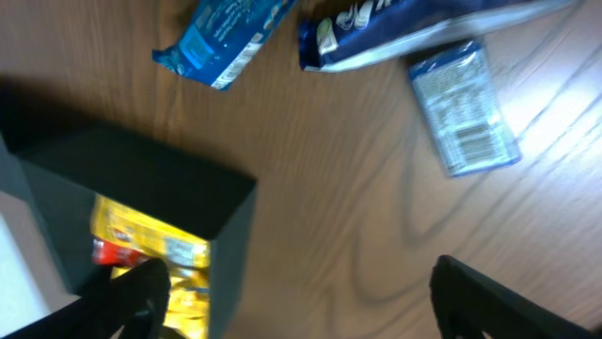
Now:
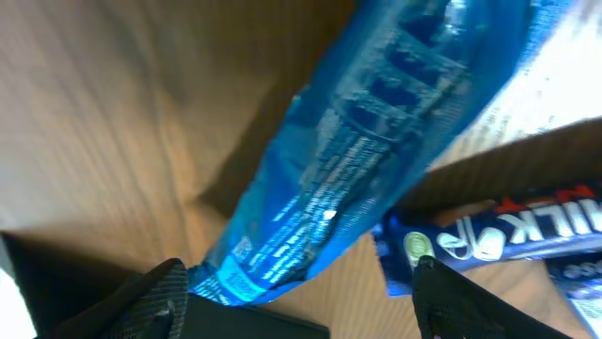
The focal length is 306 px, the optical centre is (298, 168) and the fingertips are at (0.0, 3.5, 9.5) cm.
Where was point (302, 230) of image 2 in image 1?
out of view
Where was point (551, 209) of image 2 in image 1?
out of view
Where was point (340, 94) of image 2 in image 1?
out of view
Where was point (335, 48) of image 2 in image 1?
out of view
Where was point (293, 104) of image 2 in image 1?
out of view
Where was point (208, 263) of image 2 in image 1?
[174, 42]
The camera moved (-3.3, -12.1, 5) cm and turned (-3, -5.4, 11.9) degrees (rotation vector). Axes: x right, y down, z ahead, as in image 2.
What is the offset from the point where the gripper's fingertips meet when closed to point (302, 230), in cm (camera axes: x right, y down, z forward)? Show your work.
Match in image 1: out of view, so can't triangulate
Depth: about 10.8 cm
Right of the camera = (x - centre x) * depth / focal length = (302 - 298) * 10.8 / 306 = 0.1 cm
Down from the camera = (y - centre y) * depth / focal length = (230 - 168) * 10.8 / 306 = 2.2 cm
From the fingertips = (right, down, depth) - fingertips = (0.1, 2.2, 10.8) - (0.0, 3.5, 9.5) = (0.1, -1.3, 1.3) cm
Between the fingers? no
